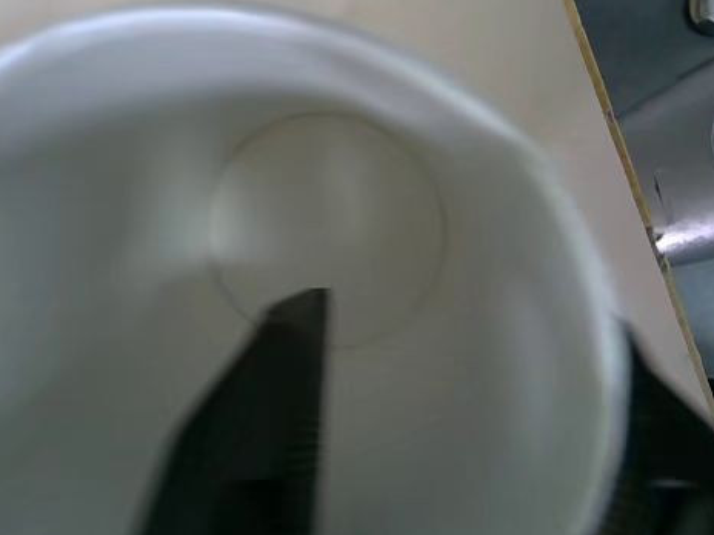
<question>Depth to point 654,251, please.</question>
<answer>approx. 153 mm</answer>
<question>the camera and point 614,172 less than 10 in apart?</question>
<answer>yes</answer>
